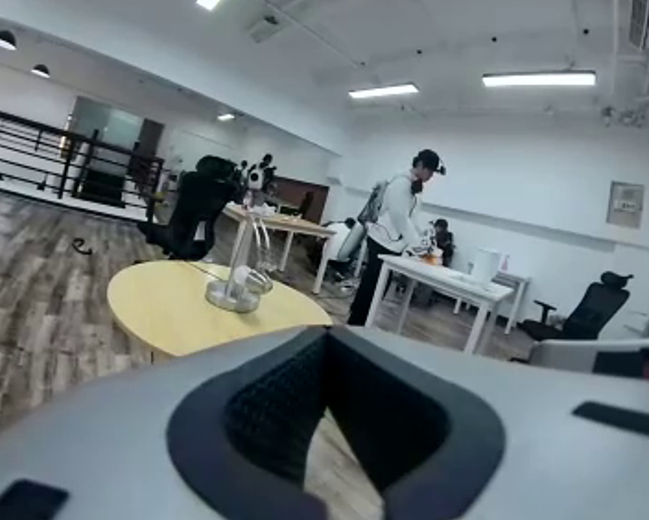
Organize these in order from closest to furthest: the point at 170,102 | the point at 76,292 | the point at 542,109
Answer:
the point at 76,292 → the point at 542,109 → the point at 170,102

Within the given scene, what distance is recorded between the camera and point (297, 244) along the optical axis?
5.819 metres

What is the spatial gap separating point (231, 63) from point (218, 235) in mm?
2845

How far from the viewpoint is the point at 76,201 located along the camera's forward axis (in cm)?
312.4

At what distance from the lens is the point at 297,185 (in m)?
6.291

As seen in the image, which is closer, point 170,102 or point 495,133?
point 495,133

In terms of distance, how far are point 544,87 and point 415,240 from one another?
2.960 metres

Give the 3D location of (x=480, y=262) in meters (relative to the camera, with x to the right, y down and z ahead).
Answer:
(1.053, 0.055, 1.783)

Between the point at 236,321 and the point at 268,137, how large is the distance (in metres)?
6.045

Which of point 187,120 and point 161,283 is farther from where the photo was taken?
point 187,120

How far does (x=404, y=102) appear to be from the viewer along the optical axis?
14.254ft

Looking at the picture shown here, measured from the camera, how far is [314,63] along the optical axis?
4015mm

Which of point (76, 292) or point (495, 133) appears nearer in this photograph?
point (76, 292)

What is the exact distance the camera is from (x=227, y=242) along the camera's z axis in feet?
13.972

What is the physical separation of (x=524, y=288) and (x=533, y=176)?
5.092 feet

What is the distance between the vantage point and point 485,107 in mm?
3511

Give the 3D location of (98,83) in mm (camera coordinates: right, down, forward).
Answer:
(-4656, -3261, 3928)

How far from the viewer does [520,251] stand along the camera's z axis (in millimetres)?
3419

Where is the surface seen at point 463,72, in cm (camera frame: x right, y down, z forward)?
(199.3, -251.0, 304.6)

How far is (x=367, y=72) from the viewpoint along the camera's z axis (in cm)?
361.1

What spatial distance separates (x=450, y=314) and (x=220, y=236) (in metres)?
3.652

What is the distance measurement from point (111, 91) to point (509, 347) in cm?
785.2

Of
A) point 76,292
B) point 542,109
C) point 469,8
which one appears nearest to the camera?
point 76,292
